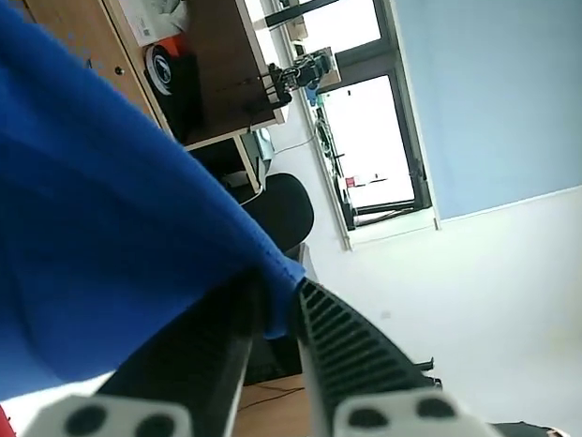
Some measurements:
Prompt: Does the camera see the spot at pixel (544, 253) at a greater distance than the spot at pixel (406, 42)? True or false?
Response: True.

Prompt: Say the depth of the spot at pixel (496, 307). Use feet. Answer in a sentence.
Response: The spot at pixel (496, 307) has a depth from the camera of 8.2 ft.

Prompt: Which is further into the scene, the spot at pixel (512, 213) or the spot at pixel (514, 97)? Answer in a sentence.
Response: Seen from the camera, of the spot at pixel (512, 213) and the spot at pixel (514, 97) the further one is the spot at pixel (512, 213).

